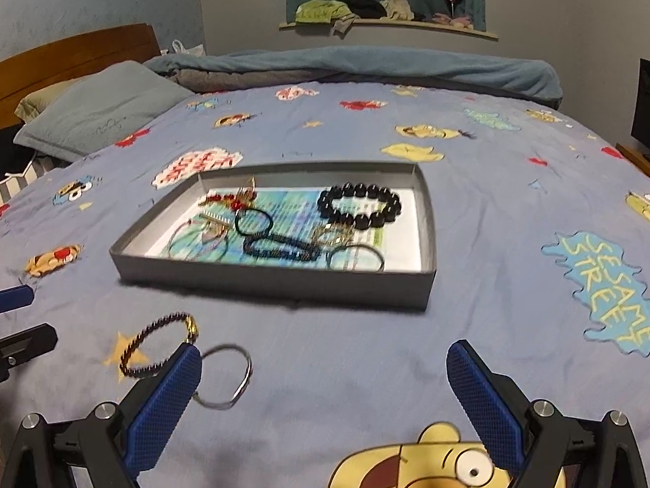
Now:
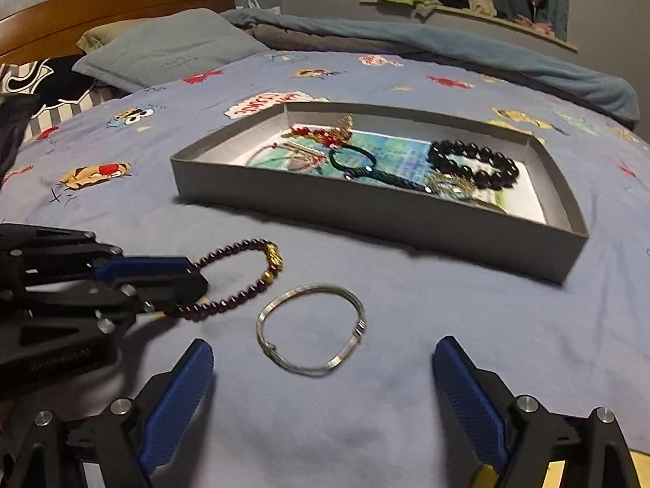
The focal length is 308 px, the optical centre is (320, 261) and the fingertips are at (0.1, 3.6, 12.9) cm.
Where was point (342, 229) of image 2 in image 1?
[242, 294]
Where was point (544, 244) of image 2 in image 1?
[400, 285]
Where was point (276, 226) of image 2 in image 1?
[194, 298]
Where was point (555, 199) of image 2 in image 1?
[427, 230]
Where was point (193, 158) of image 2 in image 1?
[127, 245]
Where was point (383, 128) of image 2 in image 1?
[284, 182]
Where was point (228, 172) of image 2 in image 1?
[153, 262]
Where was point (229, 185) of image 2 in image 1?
[156, 270]
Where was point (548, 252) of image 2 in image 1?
[405, 290]
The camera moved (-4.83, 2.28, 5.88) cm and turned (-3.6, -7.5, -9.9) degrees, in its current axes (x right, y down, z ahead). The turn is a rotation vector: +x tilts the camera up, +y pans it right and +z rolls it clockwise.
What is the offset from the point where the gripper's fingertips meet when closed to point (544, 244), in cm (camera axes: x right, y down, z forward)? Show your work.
Same point in image 1: (400, 285)
Lens distortion: too large to triangulate
Estimated depth ≈ 13.1 cm
Right of the camera ≈ 11.9 cm
Down from the camera ≈ -0.9 cm
Offset = (right, down, depth) - fingertips = (11.9, -0.9, 13.1) - (0.1, 3.6, 12.9) = (11.8, -4.5, 0.2) cm
Between the fingers? no
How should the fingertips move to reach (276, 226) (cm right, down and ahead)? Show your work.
Same point in image 1: (194, 298)
Lens distortion: too large to triangulate
Estimated depth ≈ 19.1 cm
Right of the camera = (x - centre x) × depth / focal length = (276 - 320) × 19.1 / 308 = -2.7 cm
Down from the camera = (y - centre y) × depth / focal length = (226 - 261) × 19.1 / 308 = -2.2 cm
Offset = (right, down, depth) - fingertips = (-2.7, -2.2, 19.1) - (0.1, 3.6, 12.9) = (-2.8, -5.8, 6.2) cm
Between the fingers? no
